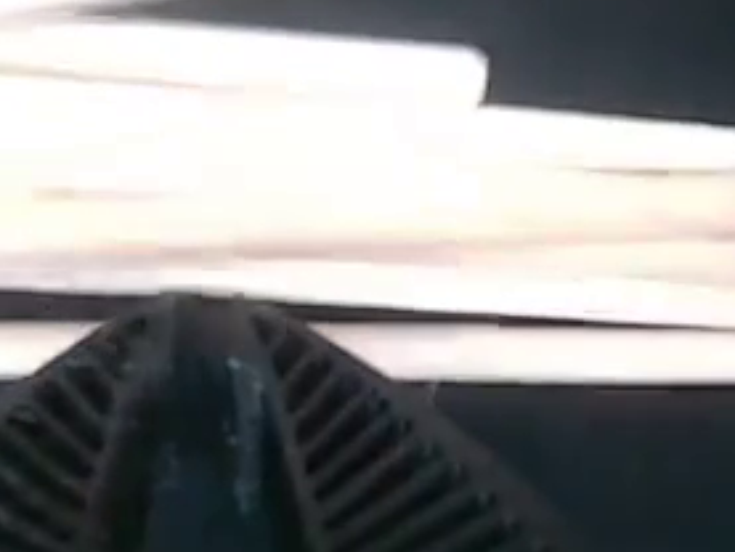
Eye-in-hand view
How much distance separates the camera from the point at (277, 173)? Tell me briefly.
That's 121 millimeters.
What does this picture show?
It shows dark ribbed gripper fingers in front of a very bright, blurred whitish shape on a dark background.
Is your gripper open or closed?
It looks closed, with the finger tips close together.
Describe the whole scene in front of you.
Dark fingers with slanted ribs rise from the bottom of the view. Behind them, a bright, washed-out whitish band with faint streaks stretches across the view, blurred as if by motion. The areas above and below it are dark, with little detail visible.
